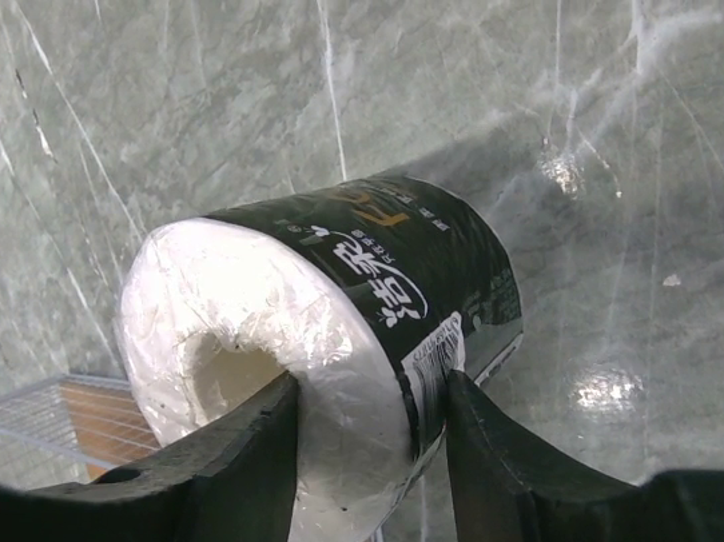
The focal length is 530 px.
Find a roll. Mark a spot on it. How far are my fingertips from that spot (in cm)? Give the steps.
Where the fingertips would meet: pixel (375, 382), depth ≈ 14.9 cm
Roll: pixel (370, 287), depth ≈ 12.6 cm
Forward = object depth − fingertip depth = 12.6 − 14.9 = -2.3 cm
Right of the fingertips ≈ 0.0 cm
Down from the fingertips ≈ -2.6 cm
Straight-line distance = √(forward² + right² + down²) = √((-2.3)² + 0.0² + (-2.6)²) = 3.5 cm
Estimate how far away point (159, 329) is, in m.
0.146
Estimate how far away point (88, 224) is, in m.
0.347
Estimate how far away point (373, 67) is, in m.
0.206
